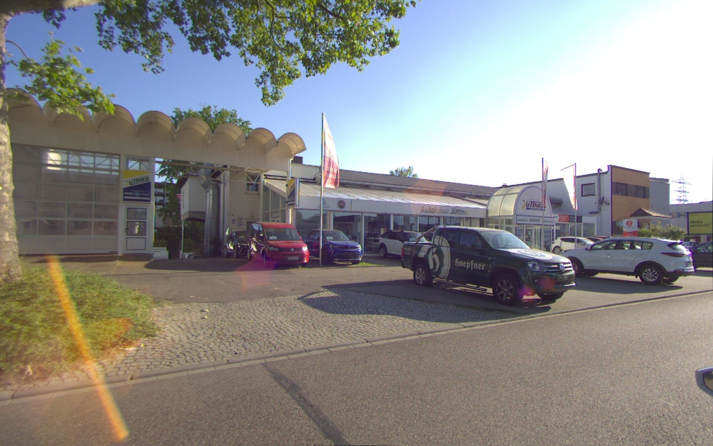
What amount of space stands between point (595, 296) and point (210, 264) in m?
13.0

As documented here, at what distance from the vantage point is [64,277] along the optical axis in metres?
5.19

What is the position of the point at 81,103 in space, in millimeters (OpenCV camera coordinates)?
(-4625, -1952, 6081)

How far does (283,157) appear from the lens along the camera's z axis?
19.7 metres

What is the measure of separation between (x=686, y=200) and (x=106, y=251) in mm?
97189

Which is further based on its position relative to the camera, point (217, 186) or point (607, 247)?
point (217, 186)

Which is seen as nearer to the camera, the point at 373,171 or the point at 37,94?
the point at 37,94

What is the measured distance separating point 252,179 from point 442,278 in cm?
1736

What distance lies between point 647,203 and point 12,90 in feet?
204

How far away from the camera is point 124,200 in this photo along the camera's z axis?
16120mm

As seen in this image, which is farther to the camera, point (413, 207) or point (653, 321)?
point (413, 207)

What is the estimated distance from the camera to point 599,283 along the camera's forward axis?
40.6 ft

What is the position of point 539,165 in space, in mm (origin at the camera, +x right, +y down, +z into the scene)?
(11755, -3747, 23812)

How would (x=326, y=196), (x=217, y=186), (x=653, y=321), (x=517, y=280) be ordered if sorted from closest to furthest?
(x=653, y=321) → (x=517, y=280) → (x=326, y=196) → (x=217, y=186)

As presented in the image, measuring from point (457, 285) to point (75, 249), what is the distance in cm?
1549

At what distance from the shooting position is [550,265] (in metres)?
8.39

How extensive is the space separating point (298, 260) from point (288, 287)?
19.6 feet

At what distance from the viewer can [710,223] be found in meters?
46.6

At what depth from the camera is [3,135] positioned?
522 cm

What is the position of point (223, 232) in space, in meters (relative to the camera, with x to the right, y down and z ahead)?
(-9.61, 0.48, 25.92)

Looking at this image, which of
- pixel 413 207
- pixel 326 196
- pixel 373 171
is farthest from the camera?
pixel 373 171

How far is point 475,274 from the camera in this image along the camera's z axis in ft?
30.8

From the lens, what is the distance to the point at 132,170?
1610 cm
